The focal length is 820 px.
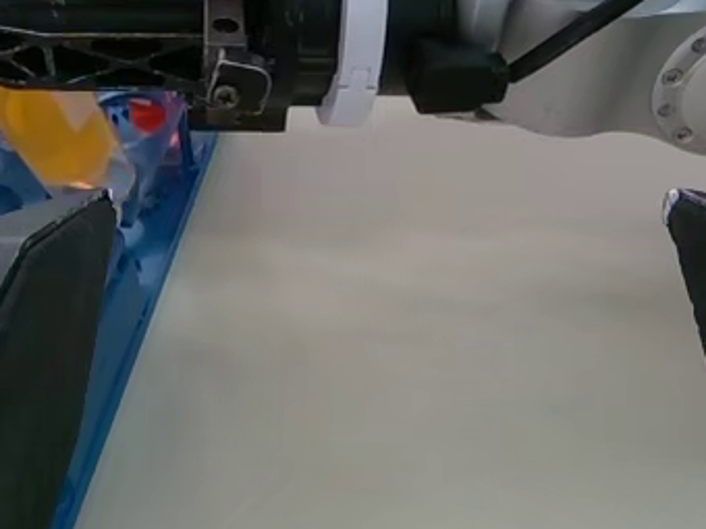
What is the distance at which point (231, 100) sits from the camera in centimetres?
19.3

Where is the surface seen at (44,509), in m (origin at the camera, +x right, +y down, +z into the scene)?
(-0.030, 0.023, 0.080)

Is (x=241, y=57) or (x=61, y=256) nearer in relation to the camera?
(x=61, y=256)

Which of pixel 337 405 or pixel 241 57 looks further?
pixel 337 405

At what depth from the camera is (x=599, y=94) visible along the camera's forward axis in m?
0.22

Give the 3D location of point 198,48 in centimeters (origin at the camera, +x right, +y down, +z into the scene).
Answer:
(-3.8, -5.3, 19.7)

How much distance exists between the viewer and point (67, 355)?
0.09 m

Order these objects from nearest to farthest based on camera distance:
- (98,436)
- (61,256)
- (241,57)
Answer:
(61,256)
(241,57)
(98,436)

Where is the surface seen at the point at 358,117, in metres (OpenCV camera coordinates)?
(0.001, -0.040, 0.219)

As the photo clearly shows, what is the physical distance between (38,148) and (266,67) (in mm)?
91

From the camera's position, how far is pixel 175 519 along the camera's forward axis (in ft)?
0.80

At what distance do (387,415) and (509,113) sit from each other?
0.332ft

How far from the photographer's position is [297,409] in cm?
26.4

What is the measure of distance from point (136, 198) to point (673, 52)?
0.17 m

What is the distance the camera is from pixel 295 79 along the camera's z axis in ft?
0.67

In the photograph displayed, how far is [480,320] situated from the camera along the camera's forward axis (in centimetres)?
28.3

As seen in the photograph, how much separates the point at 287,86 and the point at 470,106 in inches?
1.88

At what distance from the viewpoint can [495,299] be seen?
288 mm

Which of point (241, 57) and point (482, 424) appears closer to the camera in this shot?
point (241, 57)

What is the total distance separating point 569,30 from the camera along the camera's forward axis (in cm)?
20.2

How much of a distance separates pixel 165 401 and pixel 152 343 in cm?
2.5

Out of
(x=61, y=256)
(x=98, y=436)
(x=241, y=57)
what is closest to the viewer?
(x=61, y=256)

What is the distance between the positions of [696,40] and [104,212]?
168 mm
